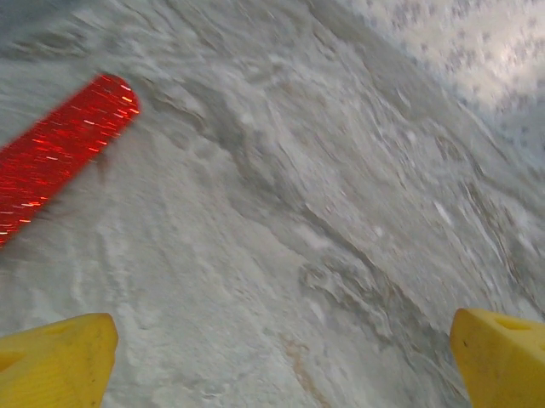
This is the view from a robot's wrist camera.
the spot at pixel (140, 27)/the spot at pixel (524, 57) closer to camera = The spot at pixel (140, 27)
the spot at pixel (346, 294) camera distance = 29.8 cm
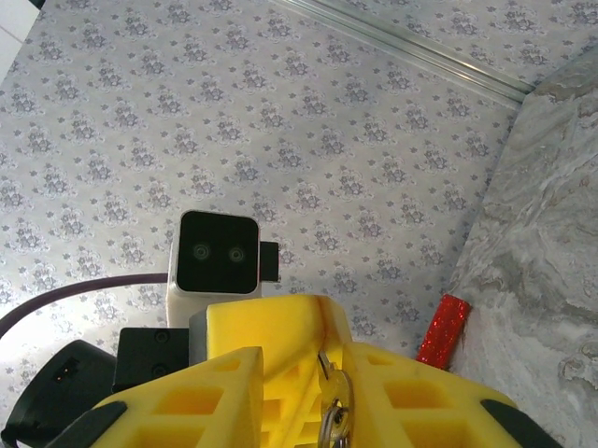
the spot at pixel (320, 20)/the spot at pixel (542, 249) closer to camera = The spot at pixel (542, 249)
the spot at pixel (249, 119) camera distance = 70.7 cm
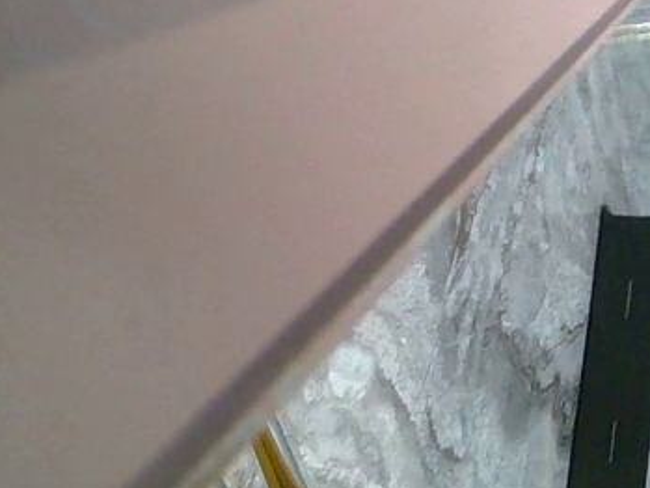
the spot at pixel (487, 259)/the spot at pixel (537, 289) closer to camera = The spot at pixel (487, 259)
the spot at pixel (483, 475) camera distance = 29.0 cm
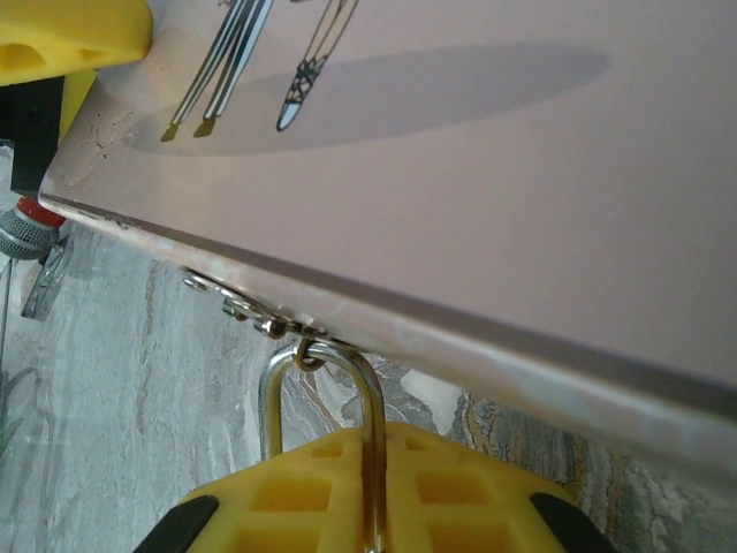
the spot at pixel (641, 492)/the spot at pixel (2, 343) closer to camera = The spot at pixel (641, 492)
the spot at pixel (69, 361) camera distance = 31.0 cm
